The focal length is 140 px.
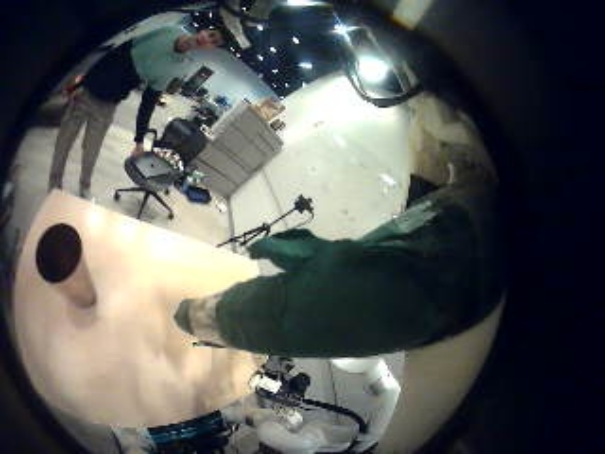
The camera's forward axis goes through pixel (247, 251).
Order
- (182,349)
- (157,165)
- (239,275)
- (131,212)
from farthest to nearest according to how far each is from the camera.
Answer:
(131,212) > (157,165) > (239,275) > (182,349)

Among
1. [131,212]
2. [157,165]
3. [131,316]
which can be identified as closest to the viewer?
[131,316]

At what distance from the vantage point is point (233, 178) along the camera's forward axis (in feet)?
7.000

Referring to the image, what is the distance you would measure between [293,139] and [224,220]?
160.2 centimetres

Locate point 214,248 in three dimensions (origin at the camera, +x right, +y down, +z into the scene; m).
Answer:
(-0.193, -0.016, 0.764)

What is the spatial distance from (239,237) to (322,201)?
0.879m

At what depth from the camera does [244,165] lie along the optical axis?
1953 mm

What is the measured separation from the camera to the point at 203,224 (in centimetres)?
177.2

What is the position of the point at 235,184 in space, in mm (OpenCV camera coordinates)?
(-240, -1131, 2231)

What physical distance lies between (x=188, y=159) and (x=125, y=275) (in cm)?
108.7

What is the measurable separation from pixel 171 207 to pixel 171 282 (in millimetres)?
1323

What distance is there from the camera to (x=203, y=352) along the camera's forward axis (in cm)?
45.4

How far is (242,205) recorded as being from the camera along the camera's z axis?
210.6cm

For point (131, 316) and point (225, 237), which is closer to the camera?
point (131, 316)

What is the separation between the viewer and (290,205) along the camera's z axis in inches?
59.08

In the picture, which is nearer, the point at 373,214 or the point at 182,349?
the point at 182,349

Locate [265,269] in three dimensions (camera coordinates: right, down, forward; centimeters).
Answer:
(17.3, 19.4, 151.4)

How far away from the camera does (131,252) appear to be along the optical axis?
421mm

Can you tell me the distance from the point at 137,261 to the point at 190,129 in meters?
1.172

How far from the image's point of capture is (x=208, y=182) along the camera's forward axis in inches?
83.03

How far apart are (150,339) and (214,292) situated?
34.1cm

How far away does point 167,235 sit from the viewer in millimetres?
571

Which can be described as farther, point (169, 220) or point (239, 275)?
point (169, 220)
